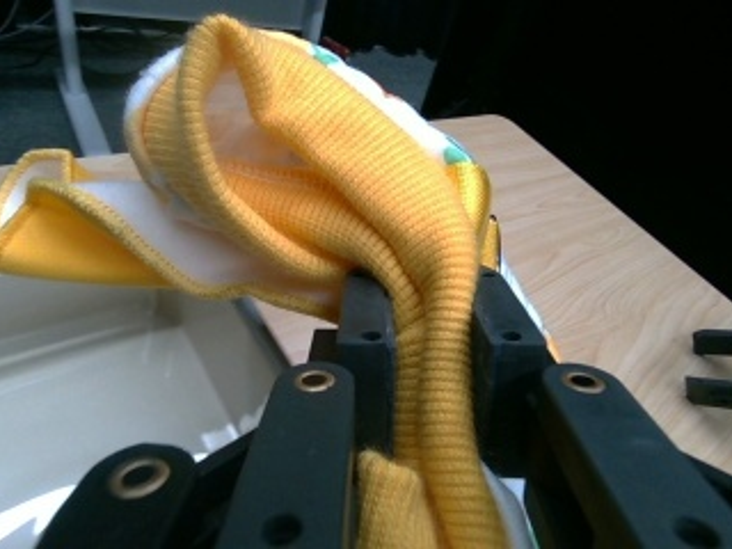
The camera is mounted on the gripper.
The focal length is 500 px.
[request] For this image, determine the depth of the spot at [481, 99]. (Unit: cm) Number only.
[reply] 131.9
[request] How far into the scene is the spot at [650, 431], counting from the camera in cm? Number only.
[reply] 6.0
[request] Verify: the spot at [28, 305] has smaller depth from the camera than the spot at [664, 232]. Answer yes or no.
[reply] Yes.
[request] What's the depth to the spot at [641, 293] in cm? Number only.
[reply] 49.1
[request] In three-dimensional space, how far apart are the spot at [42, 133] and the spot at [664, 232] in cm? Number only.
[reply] 152.0
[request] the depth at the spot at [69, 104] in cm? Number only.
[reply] 139.5
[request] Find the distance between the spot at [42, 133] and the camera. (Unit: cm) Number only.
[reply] 133.9
